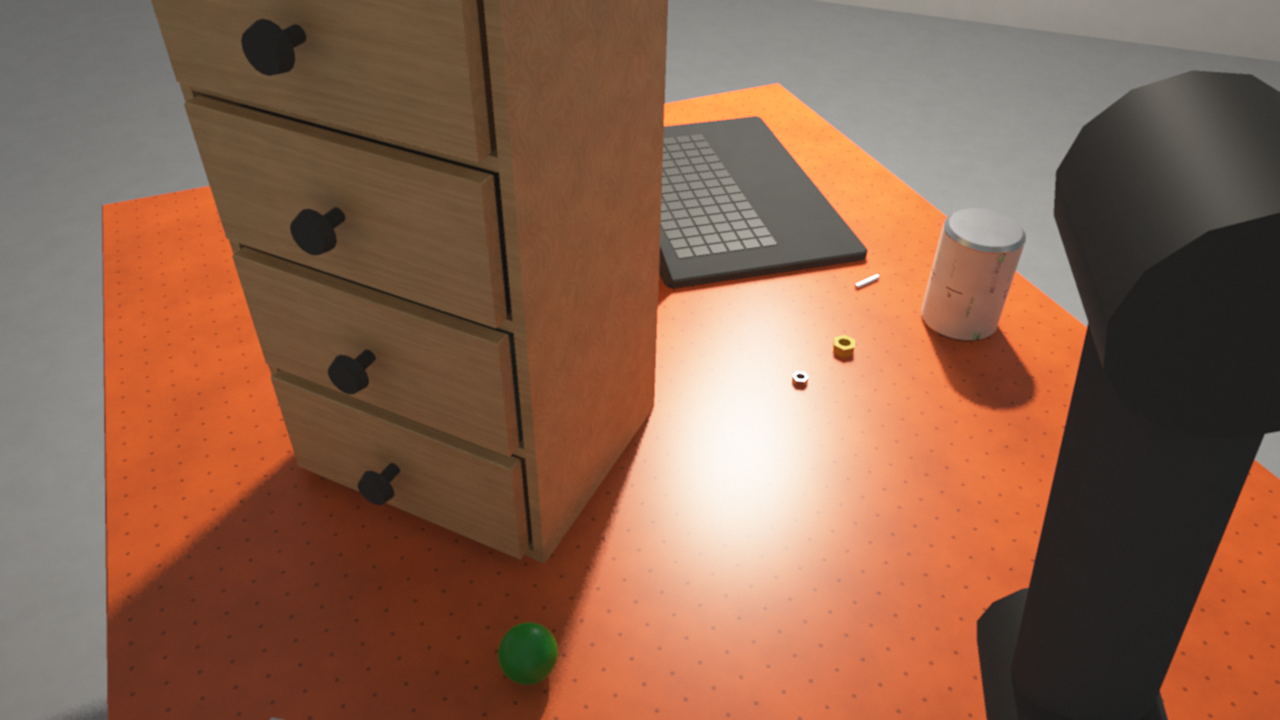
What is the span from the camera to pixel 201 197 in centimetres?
110.7

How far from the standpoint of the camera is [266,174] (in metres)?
0.572

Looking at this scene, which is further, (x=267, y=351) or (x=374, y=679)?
(x=267, y=351)

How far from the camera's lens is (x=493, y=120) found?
49.5 centimetres

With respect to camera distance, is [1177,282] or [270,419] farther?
[270,419]

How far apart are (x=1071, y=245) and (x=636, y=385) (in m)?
0.504

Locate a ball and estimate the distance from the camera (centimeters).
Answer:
(527, 653), 61.3 centimeters

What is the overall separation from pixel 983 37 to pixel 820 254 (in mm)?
2830

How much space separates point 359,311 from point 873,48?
3.088 metres

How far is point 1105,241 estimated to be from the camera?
0.274m

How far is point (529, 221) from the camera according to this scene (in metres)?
0.532

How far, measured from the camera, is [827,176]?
3.828ft

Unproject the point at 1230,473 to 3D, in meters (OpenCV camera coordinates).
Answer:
(0.192, 0.037, 0.308)

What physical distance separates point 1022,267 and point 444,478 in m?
1.974

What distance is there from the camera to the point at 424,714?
2.032 feet

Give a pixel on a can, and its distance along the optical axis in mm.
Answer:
[972, 273], 870 mm

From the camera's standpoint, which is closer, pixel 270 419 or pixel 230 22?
pixel 230 22

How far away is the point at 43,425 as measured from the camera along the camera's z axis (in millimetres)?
1846

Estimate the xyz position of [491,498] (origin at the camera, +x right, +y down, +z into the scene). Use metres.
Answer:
(-0.105, 0.098, 0.672)
